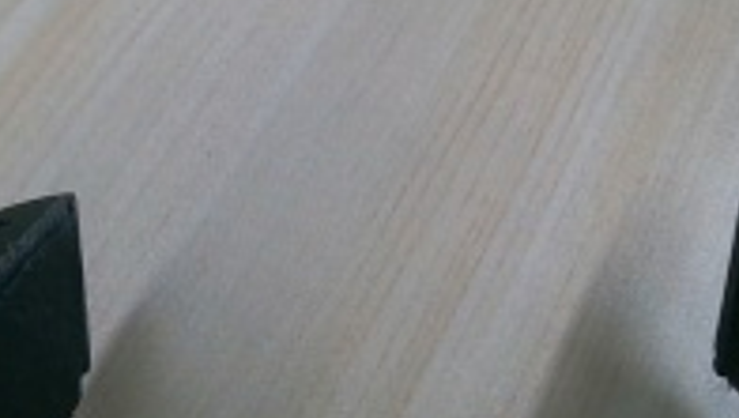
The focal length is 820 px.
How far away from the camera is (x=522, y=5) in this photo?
0.445 ft

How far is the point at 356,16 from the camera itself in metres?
0.13

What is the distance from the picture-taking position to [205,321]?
11.1 centimetres

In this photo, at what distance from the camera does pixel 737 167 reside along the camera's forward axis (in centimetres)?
12.6

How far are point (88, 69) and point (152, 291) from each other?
0.04m

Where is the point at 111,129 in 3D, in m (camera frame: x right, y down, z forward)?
(-0.039, -0.012, 0.121)

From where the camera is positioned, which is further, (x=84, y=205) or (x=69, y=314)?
(x=84, y=205)

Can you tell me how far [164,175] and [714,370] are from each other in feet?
0.27

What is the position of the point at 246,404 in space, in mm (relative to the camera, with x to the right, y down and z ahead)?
(-16, 26, 107)

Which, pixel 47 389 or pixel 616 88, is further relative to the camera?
pixel 616 88

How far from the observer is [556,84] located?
13.0cm

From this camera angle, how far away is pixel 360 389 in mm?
109

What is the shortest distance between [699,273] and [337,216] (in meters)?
0.05

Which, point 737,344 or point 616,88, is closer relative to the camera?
point 737,344

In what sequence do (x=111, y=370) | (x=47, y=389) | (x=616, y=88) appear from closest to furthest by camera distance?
(x=47, y=389) < (x=111, y=370) < (x=616, y=88)

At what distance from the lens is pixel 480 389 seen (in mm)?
110

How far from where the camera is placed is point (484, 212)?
120 millimetres

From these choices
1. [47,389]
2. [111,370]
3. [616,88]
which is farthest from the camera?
[616,88]

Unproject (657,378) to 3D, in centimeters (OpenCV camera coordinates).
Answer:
(3.9, 2.3, 11.2)

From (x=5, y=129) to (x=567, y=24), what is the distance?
0.295 feet

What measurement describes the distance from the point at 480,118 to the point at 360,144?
19 mm

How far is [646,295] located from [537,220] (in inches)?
0.72

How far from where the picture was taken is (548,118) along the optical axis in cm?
12.7
